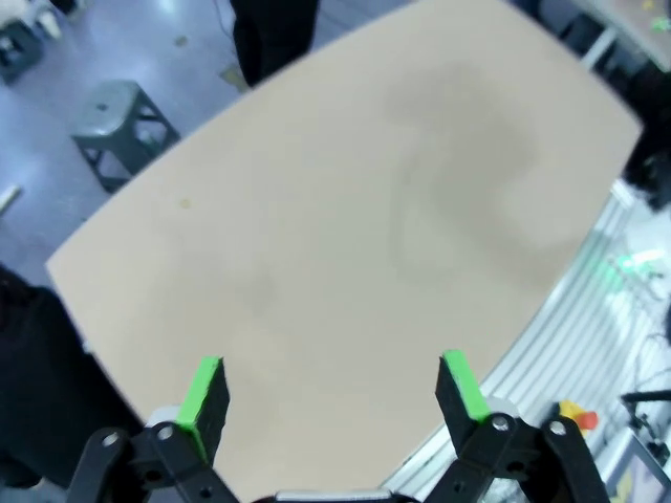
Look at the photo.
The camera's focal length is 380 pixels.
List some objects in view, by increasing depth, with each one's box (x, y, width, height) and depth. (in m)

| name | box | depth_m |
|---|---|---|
| orange and yellow object | [558, 400, 41, 34] | 0.532 |
| gray plastic stool | [71, 81, 108, 112] | 1.107 |

